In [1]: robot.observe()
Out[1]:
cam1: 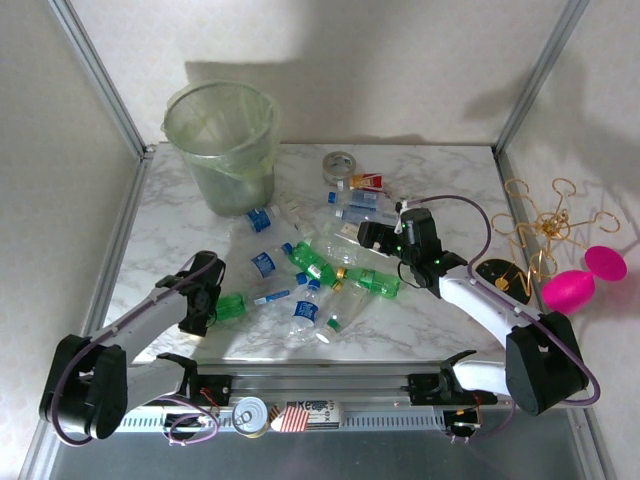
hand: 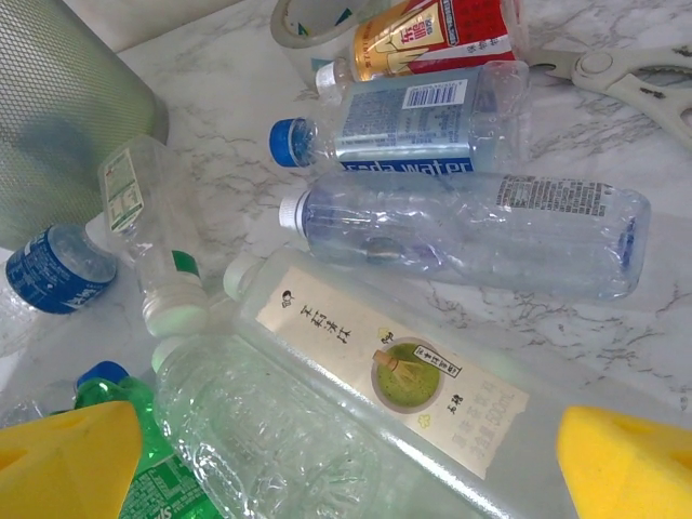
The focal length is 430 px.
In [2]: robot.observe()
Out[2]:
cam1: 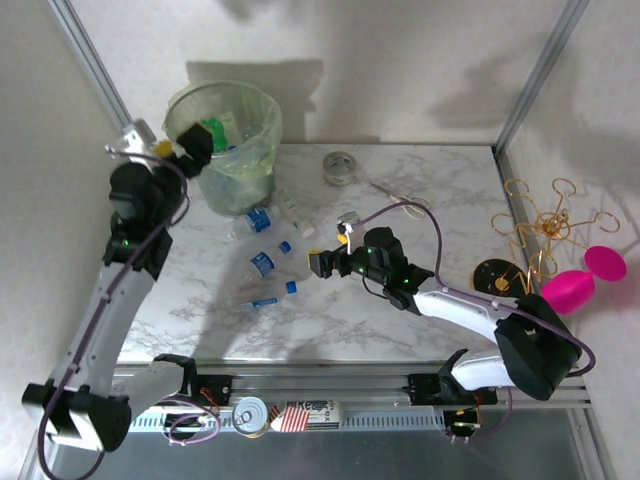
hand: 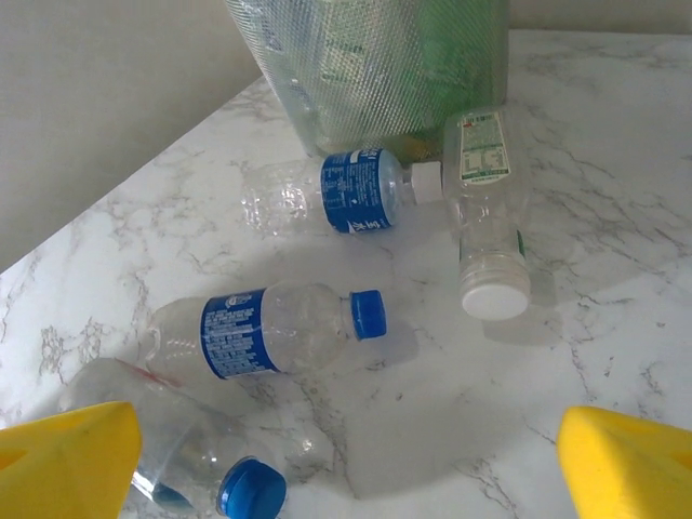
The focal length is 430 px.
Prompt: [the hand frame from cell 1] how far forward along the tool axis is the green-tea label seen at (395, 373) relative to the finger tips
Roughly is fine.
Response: approx. 7 cm

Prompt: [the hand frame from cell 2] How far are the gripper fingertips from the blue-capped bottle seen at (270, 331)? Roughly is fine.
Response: approx. 17 cm

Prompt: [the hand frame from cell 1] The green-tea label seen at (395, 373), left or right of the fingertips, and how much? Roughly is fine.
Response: right 2 cm

